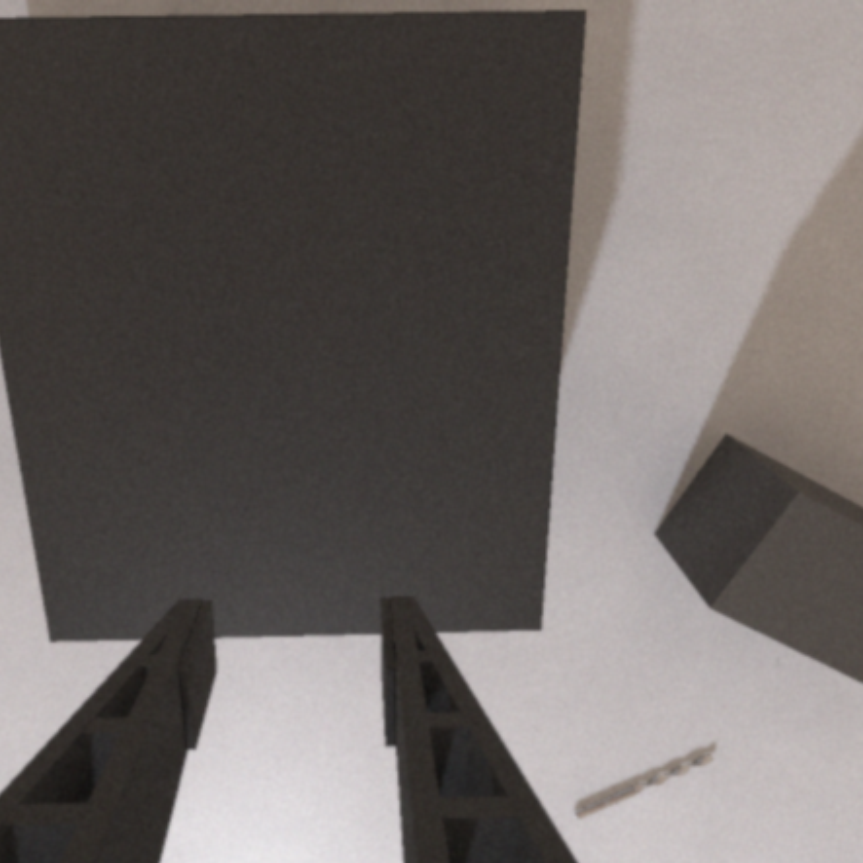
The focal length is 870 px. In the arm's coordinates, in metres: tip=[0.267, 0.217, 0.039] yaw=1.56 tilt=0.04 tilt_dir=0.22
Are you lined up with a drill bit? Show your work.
Drill bit: at (639, 787)
Spot straight below the gripper: (312, 467)
Offset right in the image ≈ 0.112 m
Offset up in the image ≈ -0.146 m
Image right, in the arm's axes = (cos(yaw), sin(yaw)) = (cos(1.56), sin(1.56)) = (0.011, 1.000)
Image up, in the arm's axes = (-sin(yaw), cos(yaw)) = (-1.000, 0.011)
Move = offset right × image right + offset up × image up = 0.112 × (0.011, 1.000) + (-0.146) × (-1.000, 0.011) = (0.147, 0.110) m
Goal = tip + move = (0.267, 0.217) + (0.147, 0.110) = (0.414, 0.327) m
Length of the move = √(0.147² + 0.110²) = 0.184 m
Lined up (within 0.02 m)? 0.184 ≥ 0.02, so no
